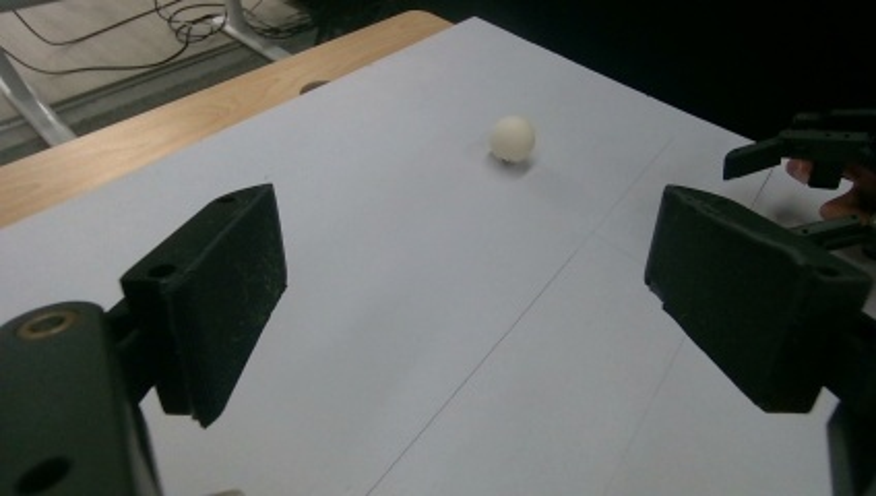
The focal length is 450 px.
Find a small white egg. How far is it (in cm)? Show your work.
Position in the image: (511, 137)
Edges: (511, 116), (511, 164)
Size in the image = 164 - 116 = 48 px
Real size ≈ 4.0 cm
Distance from the camera = focal length · real size / size in the image = 450 · 4.0 / 48 = 37.5 cm
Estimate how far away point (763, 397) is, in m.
0.073
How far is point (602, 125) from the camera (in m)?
0.465
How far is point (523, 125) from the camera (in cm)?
38.0
